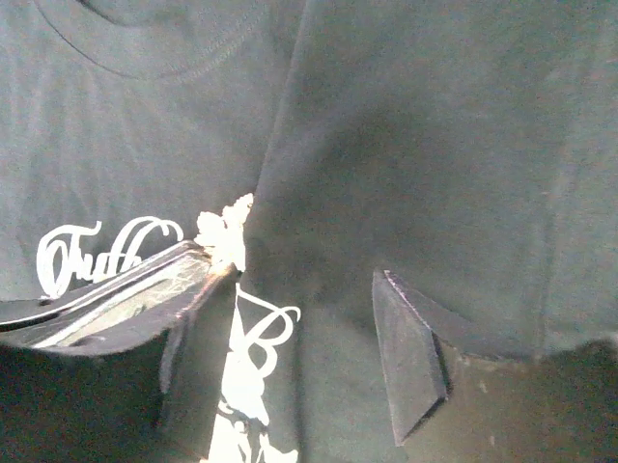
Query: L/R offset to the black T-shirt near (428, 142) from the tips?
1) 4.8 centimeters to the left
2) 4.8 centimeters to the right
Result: 2) 4.8 centimeters to the right
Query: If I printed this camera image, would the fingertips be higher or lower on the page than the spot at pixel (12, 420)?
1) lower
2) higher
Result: 2) higher
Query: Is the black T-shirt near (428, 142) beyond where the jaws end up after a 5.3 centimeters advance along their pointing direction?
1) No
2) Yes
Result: 1) No
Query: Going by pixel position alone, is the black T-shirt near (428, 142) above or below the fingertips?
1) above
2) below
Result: 1) above
